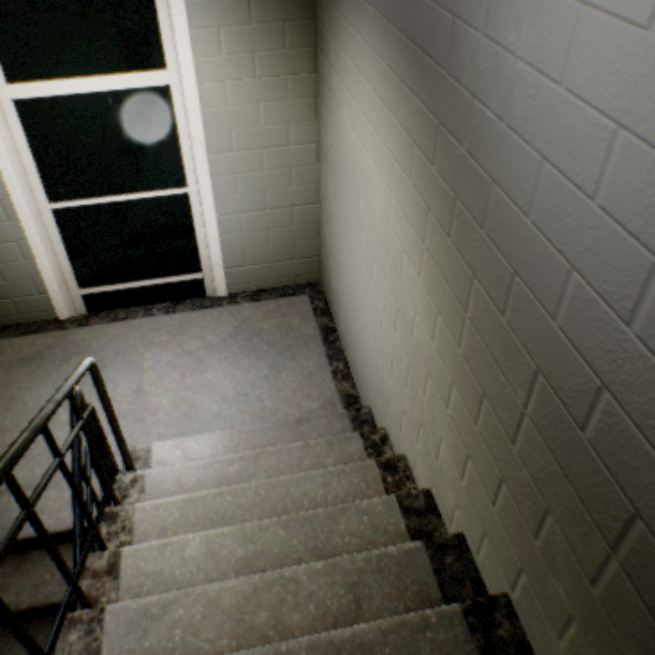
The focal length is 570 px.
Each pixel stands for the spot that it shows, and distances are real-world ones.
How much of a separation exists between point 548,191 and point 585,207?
0.14 m

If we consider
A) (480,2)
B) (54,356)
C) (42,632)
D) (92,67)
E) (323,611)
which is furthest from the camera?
(54,356)

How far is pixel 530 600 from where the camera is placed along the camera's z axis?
6.02 feet

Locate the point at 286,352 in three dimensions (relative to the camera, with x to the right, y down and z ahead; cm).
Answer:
(-31, 16, 422)

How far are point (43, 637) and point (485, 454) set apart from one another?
2.68 metres

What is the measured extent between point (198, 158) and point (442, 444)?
8.33ft

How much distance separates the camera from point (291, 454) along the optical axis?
3.19 metres

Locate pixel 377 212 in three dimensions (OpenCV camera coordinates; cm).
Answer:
(24, -57, 275)

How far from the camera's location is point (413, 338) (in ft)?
8.29

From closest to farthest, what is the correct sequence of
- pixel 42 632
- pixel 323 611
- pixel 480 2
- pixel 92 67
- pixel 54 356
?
pixel 480 2 < pixel 323 611 < pixel 42 632 < pixel 92 67 < pixel 54 356

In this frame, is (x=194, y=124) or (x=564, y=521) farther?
(x=194, y=124)

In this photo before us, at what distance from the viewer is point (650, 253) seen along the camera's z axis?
1.05m

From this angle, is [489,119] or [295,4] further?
[295,4]

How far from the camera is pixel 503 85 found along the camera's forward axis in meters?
1.42

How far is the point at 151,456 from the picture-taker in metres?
3.38

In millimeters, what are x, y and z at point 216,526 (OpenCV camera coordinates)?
(-515, 895, 2711)

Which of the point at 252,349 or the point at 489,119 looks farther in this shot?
the point at 252,349

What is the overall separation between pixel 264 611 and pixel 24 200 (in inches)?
121

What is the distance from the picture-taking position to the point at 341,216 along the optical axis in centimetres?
357

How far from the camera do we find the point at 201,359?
4.17 m

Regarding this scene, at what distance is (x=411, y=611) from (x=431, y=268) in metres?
1.21

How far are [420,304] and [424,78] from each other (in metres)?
0.88

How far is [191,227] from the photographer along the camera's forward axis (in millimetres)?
4402
